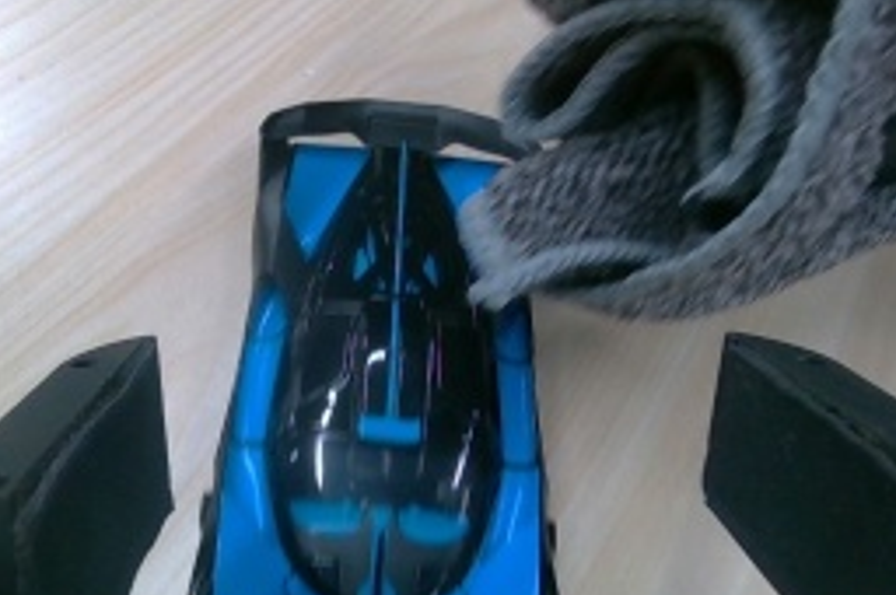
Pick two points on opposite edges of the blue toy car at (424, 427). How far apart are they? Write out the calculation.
Actual size ~ 6.2 cm
Endpoints: (229, 427), (537, 427)
Size in the image = 537 - 229 = 308 px
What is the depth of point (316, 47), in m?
0.246
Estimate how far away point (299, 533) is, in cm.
13.8
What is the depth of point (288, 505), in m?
0.141
